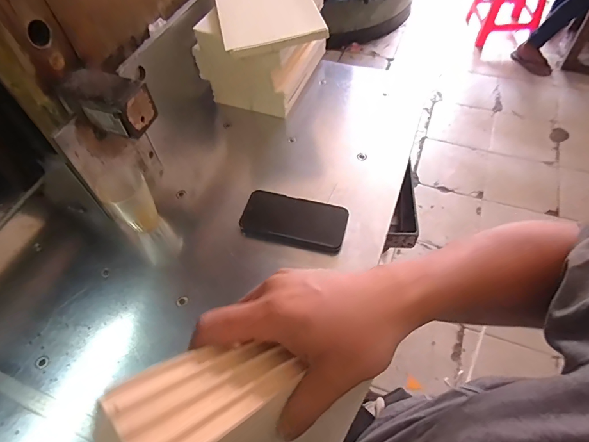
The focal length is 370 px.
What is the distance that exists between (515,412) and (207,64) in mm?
681

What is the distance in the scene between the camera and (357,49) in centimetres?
202.6

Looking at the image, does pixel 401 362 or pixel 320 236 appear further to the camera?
pixel 401 362

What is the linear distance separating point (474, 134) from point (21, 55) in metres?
1.687

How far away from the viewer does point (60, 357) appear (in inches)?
19.55

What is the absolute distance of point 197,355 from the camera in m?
0.234

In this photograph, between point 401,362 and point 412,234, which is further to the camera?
point 401,362

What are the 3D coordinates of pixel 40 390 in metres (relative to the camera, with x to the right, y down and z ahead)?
(-0.318, 0.212, 0.468)

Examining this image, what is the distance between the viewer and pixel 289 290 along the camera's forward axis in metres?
0.247

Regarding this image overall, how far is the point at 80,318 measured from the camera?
1.711 feet

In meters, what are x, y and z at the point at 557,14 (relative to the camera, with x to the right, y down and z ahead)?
(1.289, -1.013, 1.837)

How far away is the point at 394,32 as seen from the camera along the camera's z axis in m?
2.062

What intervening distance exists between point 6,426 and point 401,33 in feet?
7.337

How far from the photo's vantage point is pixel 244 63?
655 millimetres

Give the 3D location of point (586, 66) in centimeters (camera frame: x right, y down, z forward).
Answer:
(132.7, -69.9, 170.0)

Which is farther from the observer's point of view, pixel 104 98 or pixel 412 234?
pixel 412 234

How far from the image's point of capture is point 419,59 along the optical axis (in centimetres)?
195.1

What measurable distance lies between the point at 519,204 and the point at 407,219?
96.6 centimetres

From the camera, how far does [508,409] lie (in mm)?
214

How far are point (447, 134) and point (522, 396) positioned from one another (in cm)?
166.5

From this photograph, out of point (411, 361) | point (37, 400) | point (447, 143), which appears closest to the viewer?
point (37, 400)

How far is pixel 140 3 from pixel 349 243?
0.502 metres

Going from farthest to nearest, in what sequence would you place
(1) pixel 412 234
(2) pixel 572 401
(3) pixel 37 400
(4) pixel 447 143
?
(4) pixel 447 143, (1) pixel 412 234, (3) pixel 37 400, (2) pixel 572 401
